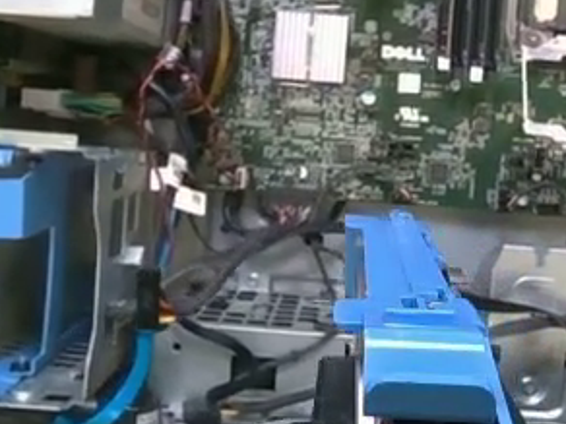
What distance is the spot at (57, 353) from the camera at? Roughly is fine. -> 16 in.
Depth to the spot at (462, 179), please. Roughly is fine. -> 18 in.
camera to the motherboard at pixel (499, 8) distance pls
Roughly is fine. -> 18 in.
